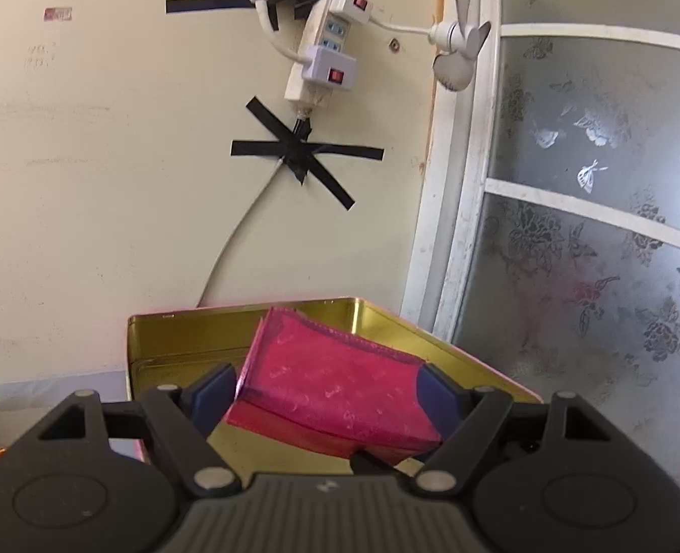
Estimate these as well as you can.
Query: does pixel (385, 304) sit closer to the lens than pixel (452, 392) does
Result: No.
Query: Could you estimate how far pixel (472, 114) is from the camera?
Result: Approximately 22.5 in.
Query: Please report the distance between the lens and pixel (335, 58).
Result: Approximately 14.5 in.
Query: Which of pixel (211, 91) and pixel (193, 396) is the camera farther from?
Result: Pixel (211, 91).
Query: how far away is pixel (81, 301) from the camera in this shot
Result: Approximately 13.3 in.
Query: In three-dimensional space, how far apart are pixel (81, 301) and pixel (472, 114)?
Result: Approximately 24.9 in.
